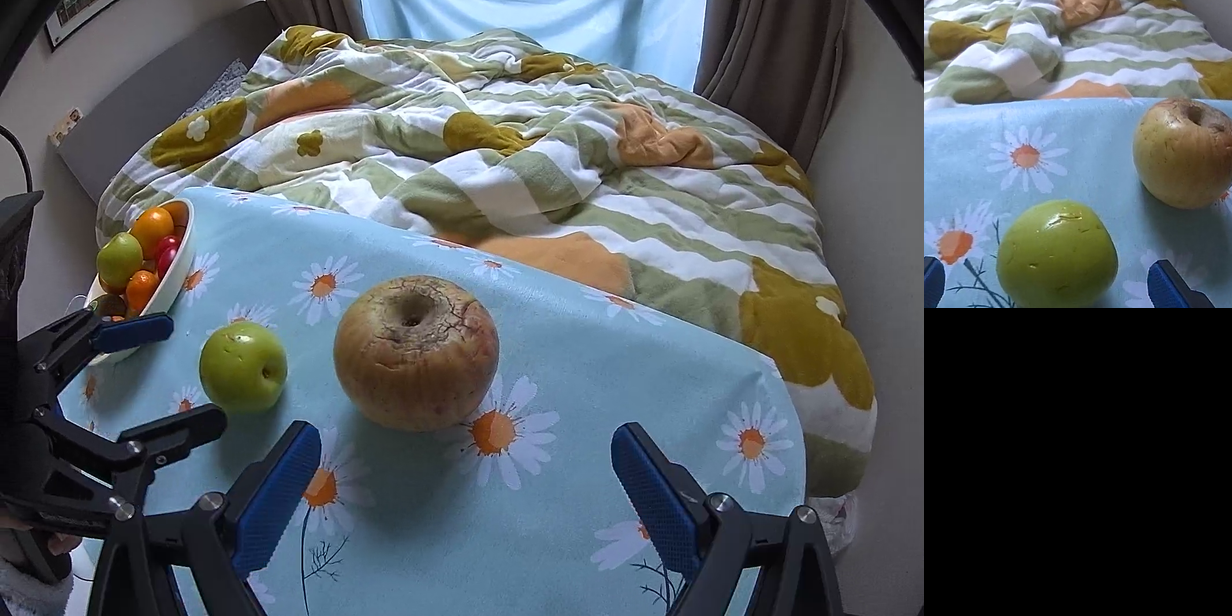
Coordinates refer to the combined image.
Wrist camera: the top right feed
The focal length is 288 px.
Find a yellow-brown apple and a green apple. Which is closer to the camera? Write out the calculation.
Yellow-brown apple: pixel (1189, 153), depth ≈ 13.5 cm
Green apple: pixel (1057, 255), depth ≈ 11.0 cm
Depths: 11.0 < 13.5
Closer: green apple
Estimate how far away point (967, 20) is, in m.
0.618
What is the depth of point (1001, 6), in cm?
62.5
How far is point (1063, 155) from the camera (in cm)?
19.5
